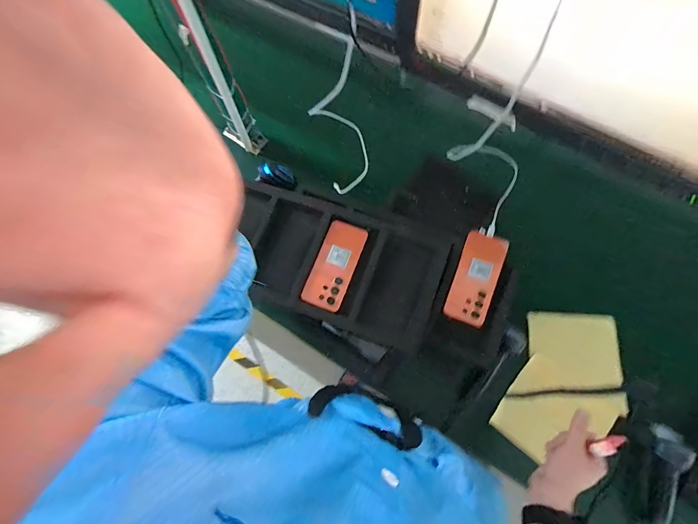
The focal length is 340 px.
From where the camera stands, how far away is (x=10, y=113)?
0.061m

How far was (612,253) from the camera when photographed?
70.6cm

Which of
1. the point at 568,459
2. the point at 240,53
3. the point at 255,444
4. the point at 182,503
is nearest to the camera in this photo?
the point at 182,503

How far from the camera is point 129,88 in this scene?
0.091 metres

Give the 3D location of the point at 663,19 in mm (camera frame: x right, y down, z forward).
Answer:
(275, -211, 295)

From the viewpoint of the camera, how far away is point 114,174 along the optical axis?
0.300 ft

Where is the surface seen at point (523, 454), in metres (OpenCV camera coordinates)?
(0.328, 0.361, 0.634)

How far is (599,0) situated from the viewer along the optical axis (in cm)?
30.6

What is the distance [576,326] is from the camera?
2.450 ft

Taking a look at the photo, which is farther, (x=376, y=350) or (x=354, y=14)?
(x=376, y=350)

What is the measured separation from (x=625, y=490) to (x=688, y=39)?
0.773m

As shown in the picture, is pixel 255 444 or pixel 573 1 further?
pixel 573 1

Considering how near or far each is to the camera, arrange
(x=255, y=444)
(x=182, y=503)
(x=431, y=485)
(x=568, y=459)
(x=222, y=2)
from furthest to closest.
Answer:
(x=222, y=2), (x=568, y=459), (x=431, y=485), (x=255, y=444), (x=182, y=503)

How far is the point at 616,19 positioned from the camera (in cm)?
31.1

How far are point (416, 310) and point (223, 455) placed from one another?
0.456 metres

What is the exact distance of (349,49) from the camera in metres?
0.410

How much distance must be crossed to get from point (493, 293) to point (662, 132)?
0.363m

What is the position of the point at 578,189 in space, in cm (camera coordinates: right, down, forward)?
(44.7, -14.1, 65.7)

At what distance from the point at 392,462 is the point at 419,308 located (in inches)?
12.18

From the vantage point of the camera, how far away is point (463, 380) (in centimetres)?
67.9

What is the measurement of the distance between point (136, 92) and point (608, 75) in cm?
43.1

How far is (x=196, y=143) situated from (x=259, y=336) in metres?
0.773

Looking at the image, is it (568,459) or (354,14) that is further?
(568,459)
